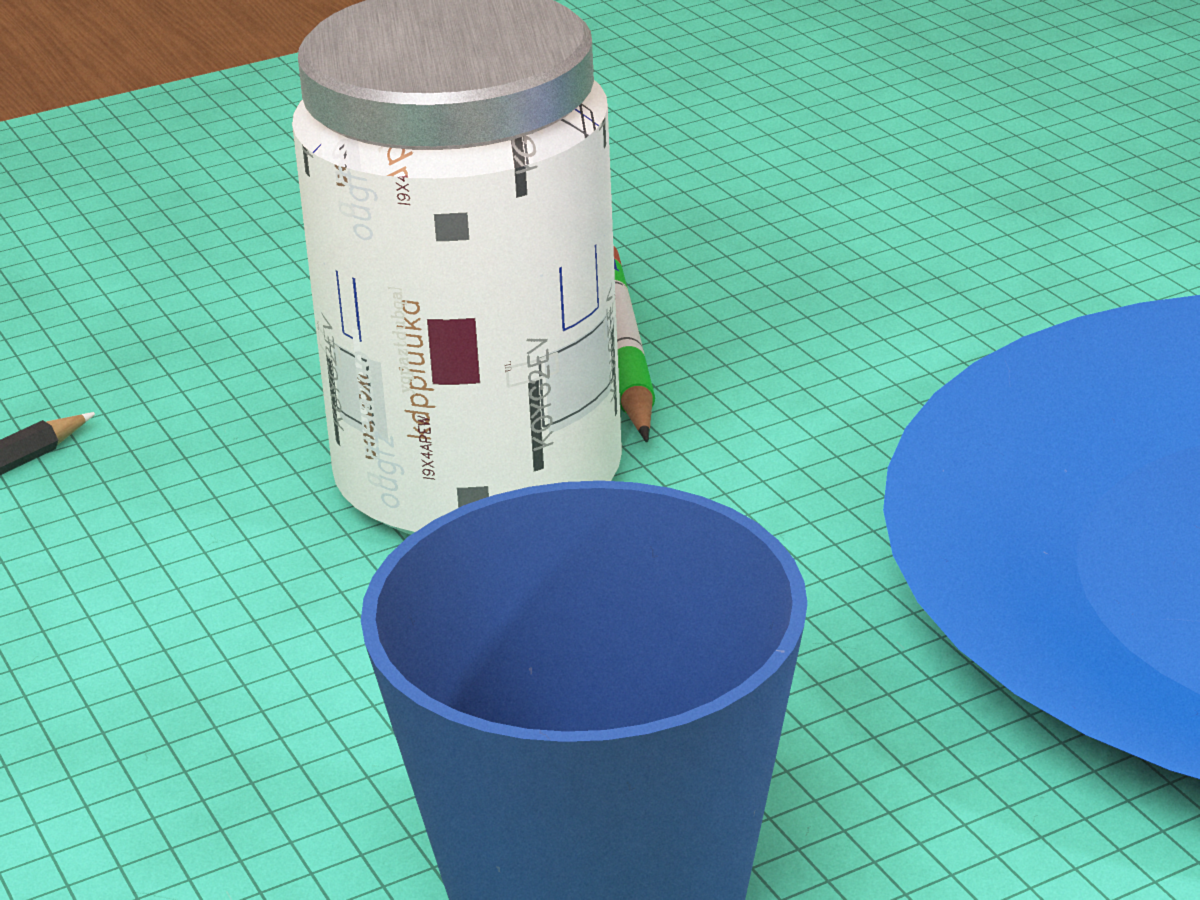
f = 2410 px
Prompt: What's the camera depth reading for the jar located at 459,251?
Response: Roughly 59.7 centimeters from the viewpoint.

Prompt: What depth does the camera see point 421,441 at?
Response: Point 421,441 sits about 62.8 centimeters away.

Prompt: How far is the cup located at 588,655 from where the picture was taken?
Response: Estimated at 53.6 centimeters.

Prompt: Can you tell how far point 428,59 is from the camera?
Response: I'd say 59.8 centimeters.

